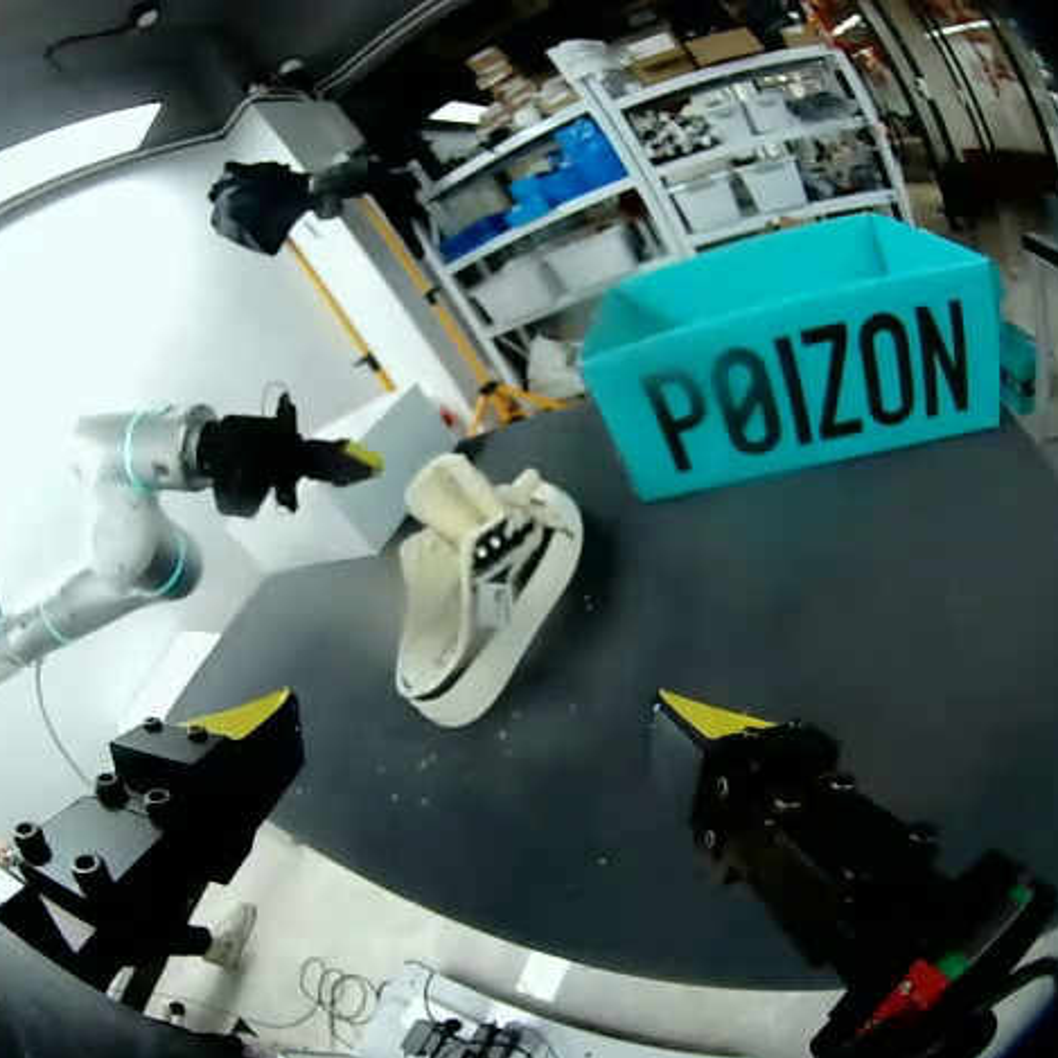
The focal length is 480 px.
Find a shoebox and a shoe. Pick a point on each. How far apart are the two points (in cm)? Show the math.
Shoebox: pixel (804, 373), depth ≈ 29.7 cm
Shoe: pixel (477, 576), depth ≈ 36.7 cm
Difference in the image plane ≈ 30.4 cm
Depth difference = 36.7 - 29.7 = 7.0 cm
Straight-line distance = sqrt(difference in the image plane^2 + depth difference^2) = sqrt(30.4^2 + 7.0^2) = 31.2 cm
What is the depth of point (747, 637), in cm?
27.9
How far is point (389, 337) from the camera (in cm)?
237.4
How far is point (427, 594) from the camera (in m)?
0.403
